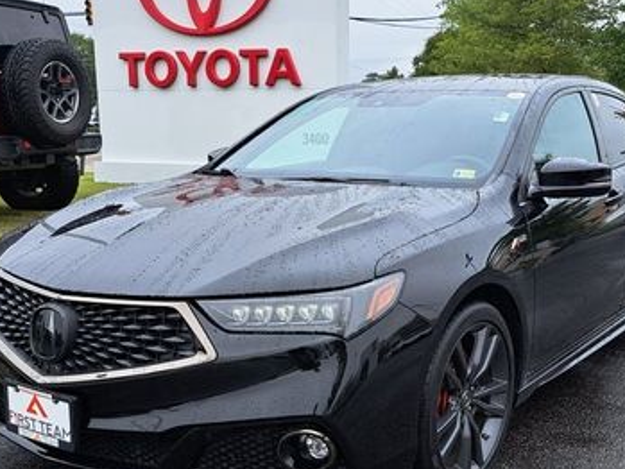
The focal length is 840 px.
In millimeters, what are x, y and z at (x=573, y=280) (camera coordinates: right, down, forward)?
(1122, 197, 3581)

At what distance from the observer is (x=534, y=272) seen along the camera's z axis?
322cm

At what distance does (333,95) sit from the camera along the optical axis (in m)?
4.41

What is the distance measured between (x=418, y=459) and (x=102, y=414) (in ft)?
3.22

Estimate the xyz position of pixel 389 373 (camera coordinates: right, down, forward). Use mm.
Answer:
(226, 407, 2426)

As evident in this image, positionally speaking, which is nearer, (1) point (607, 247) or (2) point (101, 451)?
(2) point (101, 451)

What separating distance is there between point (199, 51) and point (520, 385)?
31.0 ft

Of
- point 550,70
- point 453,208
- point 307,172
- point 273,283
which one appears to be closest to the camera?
point 273,283

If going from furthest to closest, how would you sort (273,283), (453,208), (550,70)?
1. (550,70)
2. (453,208)
3. (273,283)

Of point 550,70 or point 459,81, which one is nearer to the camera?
point 459,81

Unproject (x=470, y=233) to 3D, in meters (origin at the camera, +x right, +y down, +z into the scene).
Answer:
(0.54, 0.00, 2.87)

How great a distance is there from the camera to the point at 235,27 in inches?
449

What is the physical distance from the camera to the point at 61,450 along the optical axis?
2524 mm

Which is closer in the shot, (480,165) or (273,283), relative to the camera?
(273,283)

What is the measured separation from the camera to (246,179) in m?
3.70

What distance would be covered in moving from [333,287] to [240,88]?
9530 millimetres

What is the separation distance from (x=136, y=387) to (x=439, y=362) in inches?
36.7

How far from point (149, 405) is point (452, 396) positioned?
1030 millimetres

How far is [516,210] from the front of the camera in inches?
125

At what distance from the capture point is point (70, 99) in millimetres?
7950

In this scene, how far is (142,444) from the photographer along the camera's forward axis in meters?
2.41

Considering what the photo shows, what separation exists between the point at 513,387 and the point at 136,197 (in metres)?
1.67

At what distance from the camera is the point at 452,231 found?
9.23 ft
